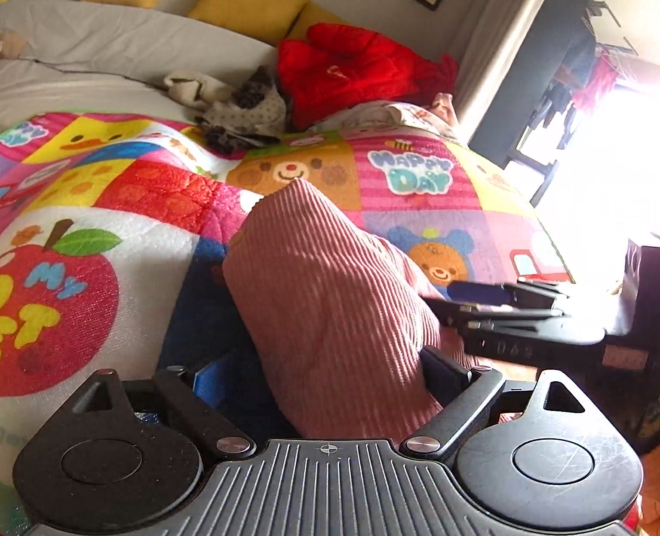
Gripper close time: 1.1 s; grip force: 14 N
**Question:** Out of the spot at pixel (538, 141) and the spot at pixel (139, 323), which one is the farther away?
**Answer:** spot at pixel (538, 141)

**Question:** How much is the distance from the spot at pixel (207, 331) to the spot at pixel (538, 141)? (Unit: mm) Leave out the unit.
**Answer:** 3287

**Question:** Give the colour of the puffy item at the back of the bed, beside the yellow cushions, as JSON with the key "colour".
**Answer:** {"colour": "red"}

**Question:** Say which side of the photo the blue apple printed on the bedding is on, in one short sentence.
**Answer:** The printed apple is on the left, but it is red, not blue.

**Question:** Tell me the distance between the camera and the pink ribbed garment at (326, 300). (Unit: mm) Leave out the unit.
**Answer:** 133

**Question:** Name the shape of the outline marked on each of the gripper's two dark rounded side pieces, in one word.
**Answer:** Oval

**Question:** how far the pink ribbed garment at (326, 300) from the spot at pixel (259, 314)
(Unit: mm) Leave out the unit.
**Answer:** 32

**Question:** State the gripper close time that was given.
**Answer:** 1.1 s

